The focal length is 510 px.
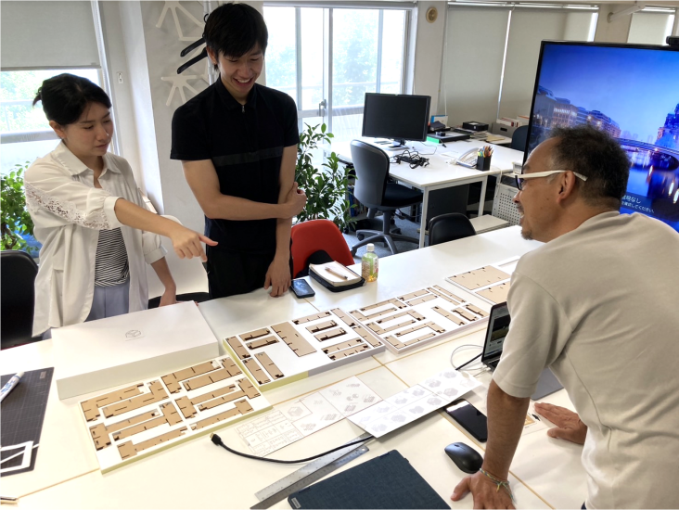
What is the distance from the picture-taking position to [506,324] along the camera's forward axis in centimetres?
160

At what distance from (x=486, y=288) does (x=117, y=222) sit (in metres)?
1.40

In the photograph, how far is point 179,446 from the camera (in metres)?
1.27

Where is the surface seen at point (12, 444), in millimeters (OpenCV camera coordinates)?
(-803, 466, 1252)

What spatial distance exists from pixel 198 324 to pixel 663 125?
193cm

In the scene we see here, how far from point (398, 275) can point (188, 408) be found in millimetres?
1100

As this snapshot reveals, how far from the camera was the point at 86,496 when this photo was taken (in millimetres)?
1123

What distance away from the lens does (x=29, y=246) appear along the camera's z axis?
3.62 m

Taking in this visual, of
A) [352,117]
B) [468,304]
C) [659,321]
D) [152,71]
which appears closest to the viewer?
[659,321]

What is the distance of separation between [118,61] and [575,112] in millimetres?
3369

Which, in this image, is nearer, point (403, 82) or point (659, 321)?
point (659, 321)

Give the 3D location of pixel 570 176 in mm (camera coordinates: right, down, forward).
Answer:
(481, -163, 1059)

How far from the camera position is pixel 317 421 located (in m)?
1.36

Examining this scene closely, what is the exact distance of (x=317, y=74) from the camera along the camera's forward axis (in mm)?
4914

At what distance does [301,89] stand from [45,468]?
4219 millimetres

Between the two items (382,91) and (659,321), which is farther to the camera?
(382,91)

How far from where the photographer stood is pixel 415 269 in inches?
88.9

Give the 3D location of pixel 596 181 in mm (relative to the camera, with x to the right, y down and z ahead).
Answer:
(530, -152, 1050)

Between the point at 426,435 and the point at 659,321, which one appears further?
the point at 426,435

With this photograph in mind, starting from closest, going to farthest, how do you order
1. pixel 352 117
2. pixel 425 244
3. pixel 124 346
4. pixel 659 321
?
pixel 659 321
pixel 124 346
pixel 425 244
pixel 352 117

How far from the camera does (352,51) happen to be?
5051 mm

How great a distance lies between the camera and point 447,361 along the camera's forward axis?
5.34ft

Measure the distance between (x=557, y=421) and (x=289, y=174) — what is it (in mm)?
1220
